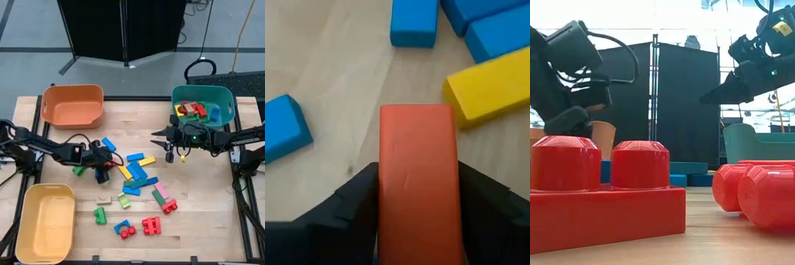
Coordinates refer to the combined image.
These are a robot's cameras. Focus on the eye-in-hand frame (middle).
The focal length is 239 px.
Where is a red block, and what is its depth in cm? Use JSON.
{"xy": [419, 185], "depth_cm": 8.3}
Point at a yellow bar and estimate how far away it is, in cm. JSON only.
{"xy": [525, 76], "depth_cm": 11.2}
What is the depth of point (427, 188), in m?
0.08
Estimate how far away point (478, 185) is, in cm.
7.9
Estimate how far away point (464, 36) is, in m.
0.13
